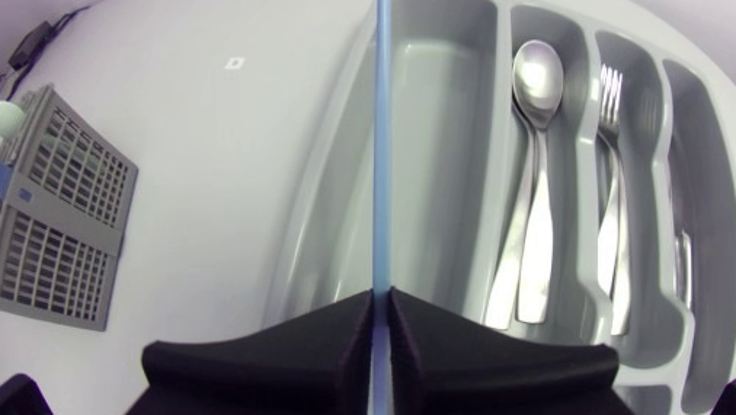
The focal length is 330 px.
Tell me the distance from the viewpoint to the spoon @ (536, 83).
That's 19.7 cm.
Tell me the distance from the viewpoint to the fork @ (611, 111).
That's 19.3 cm.
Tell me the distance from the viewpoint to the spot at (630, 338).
That's 14.4 cm.
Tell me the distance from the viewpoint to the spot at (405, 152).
That's 20.8 cm.
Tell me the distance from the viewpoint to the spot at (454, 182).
That's 19.7 cm.
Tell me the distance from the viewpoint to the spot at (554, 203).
That's 18.1 cm.
